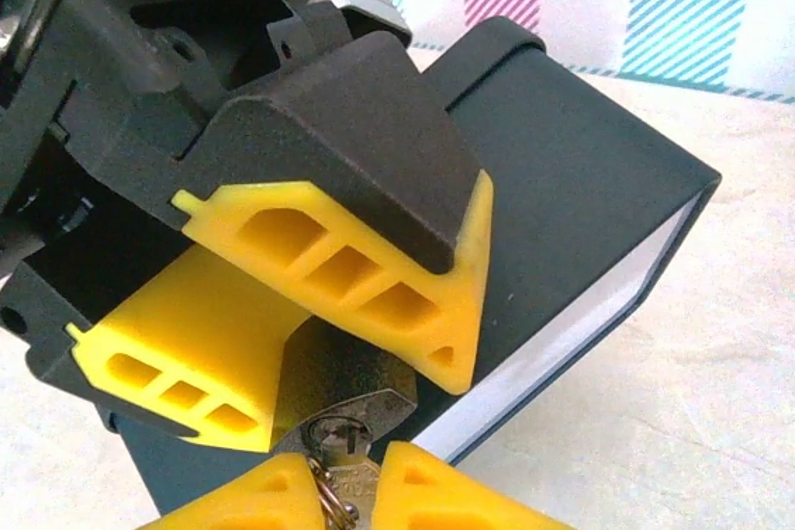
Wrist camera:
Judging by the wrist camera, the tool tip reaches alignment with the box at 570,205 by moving up.
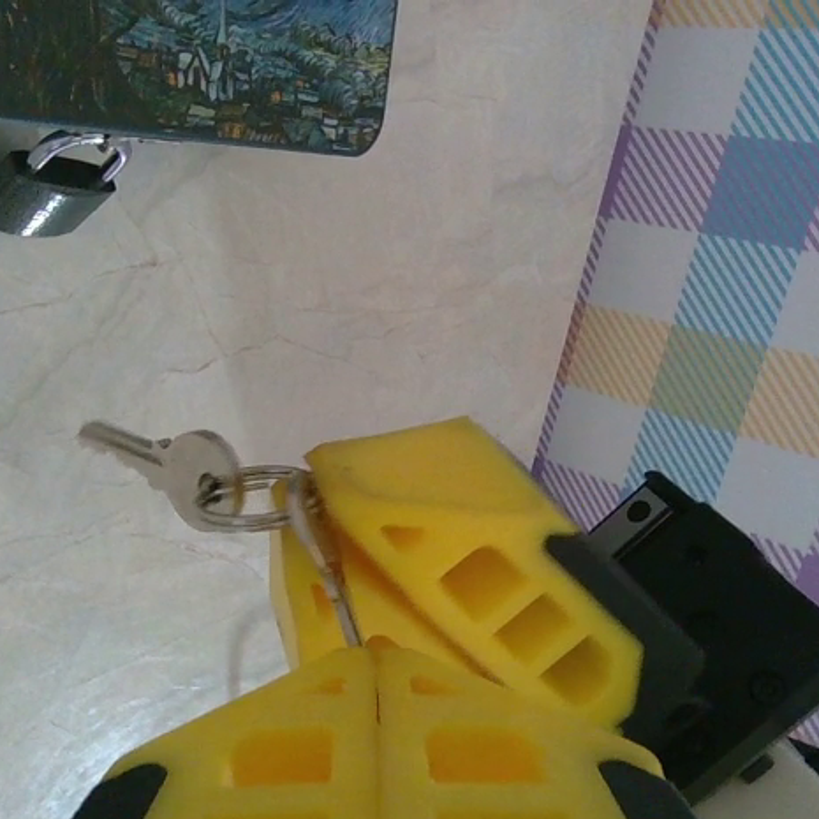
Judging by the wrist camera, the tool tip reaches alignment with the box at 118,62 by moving up.
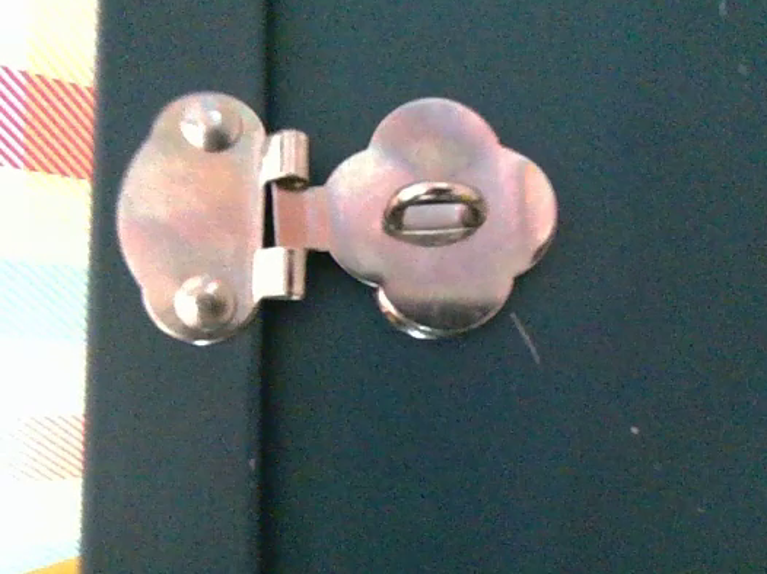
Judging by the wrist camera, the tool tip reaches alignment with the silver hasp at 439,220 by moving up.
